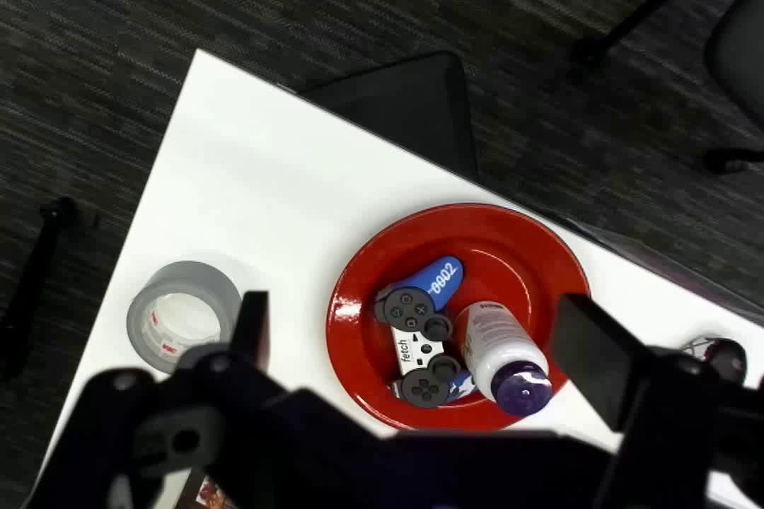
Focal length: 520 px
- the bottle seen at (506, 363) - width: 0.064m
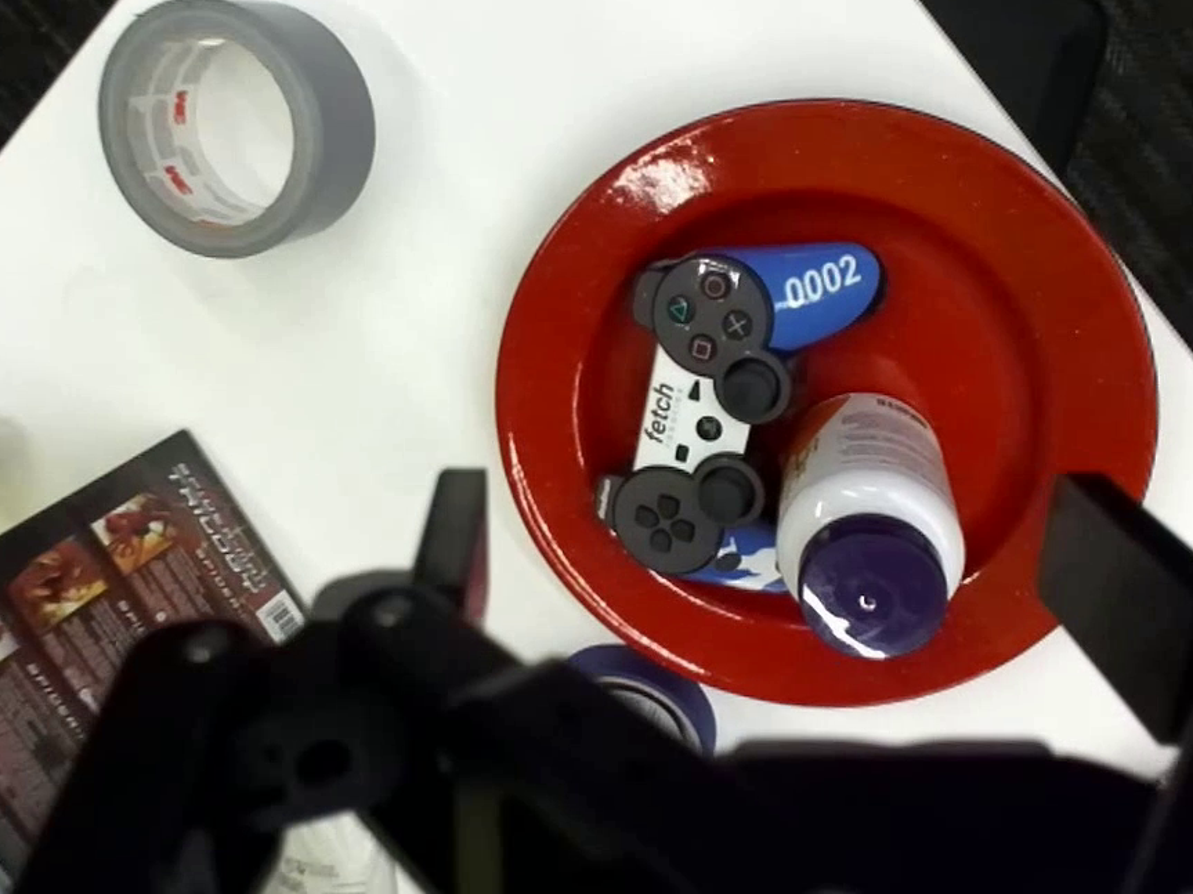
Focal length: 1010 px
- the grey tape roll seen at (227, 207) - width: 0.111m
